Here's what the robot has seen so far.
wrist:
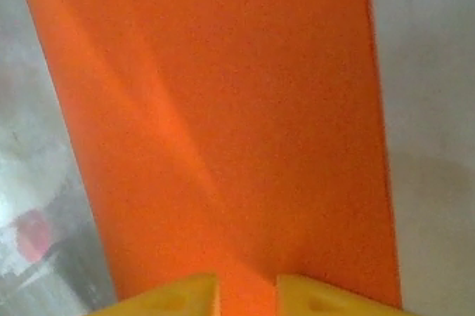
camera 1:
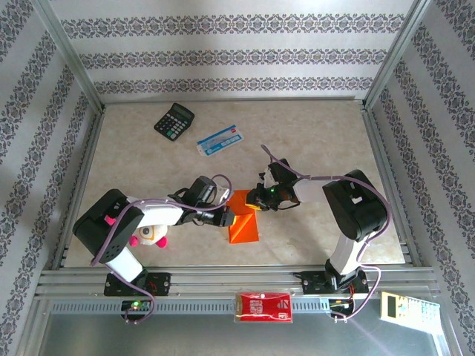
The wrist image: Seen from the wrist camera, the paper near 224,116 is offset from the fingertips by 0.5 cm left.
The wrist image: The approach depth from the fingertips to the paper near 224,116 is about 0.9 cm.
